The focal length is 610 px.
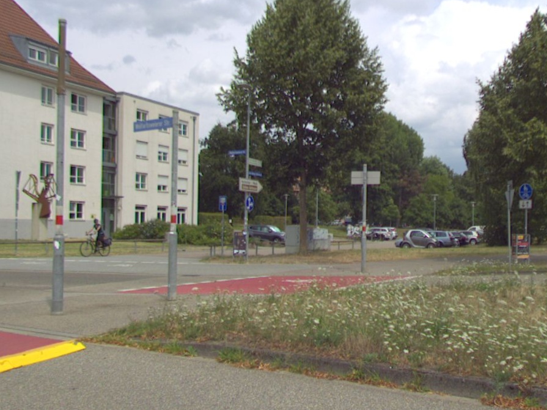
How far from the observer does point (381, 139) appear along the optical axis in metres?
26.1

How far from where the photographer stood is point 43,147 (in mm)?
45977

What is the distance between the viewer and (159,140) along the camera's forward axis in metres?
57.0

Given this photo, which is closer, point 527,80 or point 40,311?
point 40,311

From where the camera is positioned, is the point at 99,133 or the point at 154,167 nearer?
the point at 99,133

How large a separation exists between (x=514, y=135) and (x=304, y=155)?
874cm

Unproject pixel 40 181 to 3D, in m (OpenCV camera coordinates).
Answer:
(-16.63, -1.59, 45.87)

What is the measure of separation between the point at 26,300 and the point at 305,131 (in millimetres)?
16780

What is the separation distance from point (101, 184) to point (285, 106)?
2915cm

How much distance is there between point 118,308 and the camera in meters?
10.2

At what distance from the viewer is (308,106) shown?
1085 inches

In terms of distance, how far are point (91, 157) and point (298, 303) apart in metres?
44.0

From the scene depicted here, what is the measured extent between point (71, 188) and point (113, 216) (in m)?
5.49

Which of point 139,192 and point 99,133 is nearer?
point 99,133

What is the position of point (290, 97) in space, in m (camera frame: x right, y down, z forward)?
(0.80, -4.70, 27.58)

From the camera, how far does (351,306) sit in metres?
8.63

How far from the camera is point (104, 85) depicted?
51.0 meters

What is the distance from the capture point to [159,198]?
5698 cm

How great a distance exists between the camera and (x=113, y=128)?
53.5m

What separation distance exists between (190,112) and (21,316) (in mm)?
53132

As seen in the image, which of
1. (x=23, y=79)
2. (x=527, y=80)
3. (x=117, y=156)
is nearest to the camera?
(x=527, y=80)

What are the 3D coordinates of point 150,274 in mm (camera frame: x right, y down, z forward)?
(-3615, 2002, 18561)

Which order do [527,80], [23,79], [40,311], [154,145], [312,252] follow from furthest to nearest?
[154,145], [23,79], [312,252], [527,80], [40,311]
